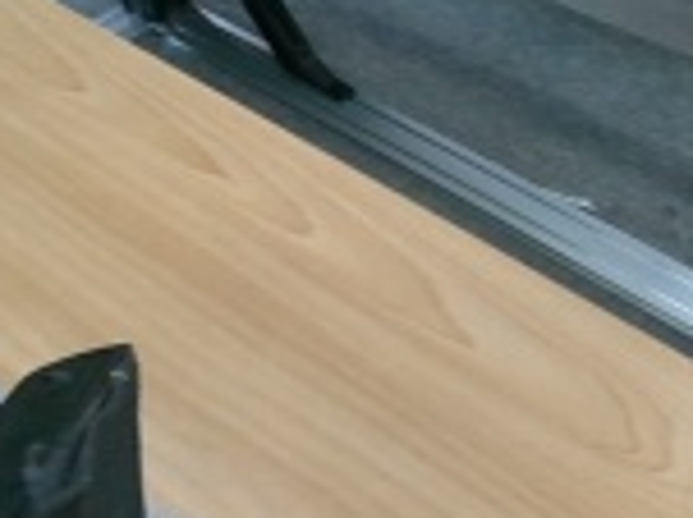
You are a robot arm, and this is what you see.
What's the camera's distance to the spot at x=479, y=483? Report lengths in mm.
335 mm
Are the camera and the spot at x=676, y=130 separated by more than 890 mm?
yes
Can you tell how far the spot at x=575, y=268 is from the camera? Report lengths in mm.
1228 mm
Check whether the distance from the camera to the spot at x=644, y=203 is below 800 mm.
no
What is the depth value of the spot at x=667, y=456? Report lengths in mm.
343 mm
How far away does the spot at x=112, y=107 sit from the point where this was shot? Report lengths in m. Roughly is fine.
0.47 m
